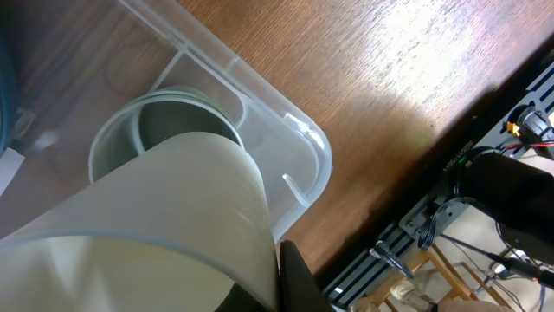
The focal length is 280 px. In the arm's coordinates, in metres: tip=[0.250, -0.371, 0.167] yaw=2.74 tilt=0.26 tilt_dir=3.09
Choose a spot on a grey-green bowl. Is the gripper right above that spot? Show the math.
Grey-green bowl: at (156, 121)
Going straight down, the gripper lands at: (231, 126)
Offset right in the image: about -0.063 m
Offset up in the image: about 0.007 m
Image right, in the arm's axes = (cos(yaw), sin(yaw)) = (cos(2.74), sin(2.74)) = (-0.920, 0.391)
Image up, in the arm's axes = (-sin(yaw), cos(yaw)) = (-0.391, -0.920)
Move = offset right * image right + offset up * image up = -0.063 * (-0.920, 0.391) + 0.007 * (-0.391, -0.920) = (0.055, -0.031) m
New position = tip + move = (0.250, -0.371) + (0.055, -0.031) = (0.305, -0.402) m
Distance to move = sqrt(0.055^2 + (-0.031)^2) = 0.063 m
Lined up (within 0.02 m)? 0.063 >= 0.02, so no
